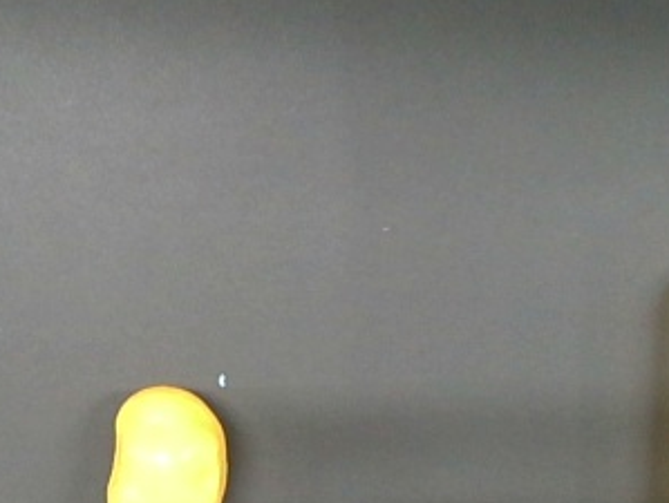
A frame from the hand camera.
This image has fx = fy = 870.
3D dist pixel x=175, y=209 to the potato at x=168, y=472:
14.7 cm
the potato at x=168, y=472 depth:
43.1 cm
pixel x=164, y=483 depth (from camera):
43.1 cm
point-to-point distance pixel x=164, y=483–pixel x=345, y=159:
20.3 cm
